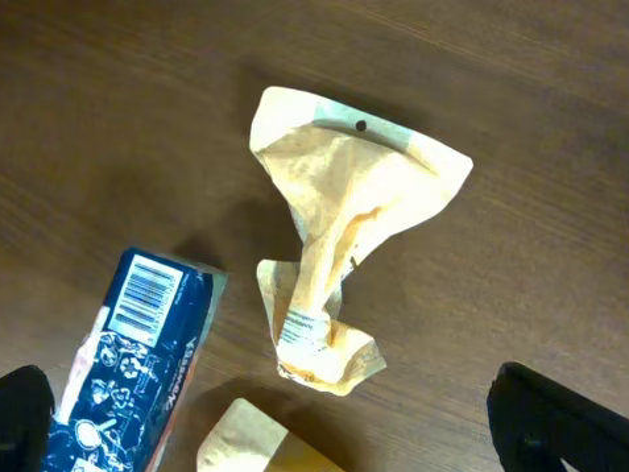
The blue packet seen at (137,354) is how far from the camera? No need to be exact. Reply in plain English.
It's about 24 centimetres away.
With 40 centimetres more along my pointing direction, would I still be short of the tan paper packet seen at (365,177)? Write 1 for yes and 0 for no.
0
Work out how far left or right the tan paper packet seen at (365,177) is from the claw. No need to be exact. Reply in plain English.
Best guess: 5 centimetres right.
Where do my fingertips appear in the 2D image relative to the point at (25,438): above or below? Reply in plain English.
The fingertips appear above the point at (25,438) in the 2D image.
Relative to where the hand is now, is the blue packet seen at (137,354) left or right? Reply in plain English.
Left.
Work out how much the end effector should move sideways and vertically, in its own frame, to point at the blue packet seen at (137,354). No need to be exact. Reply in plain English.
Go 8 centimetres left and 9 centimetres down.
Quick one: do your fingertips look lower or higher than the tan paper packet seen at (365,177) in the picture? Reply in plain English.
The fingertips are lower in the picture.
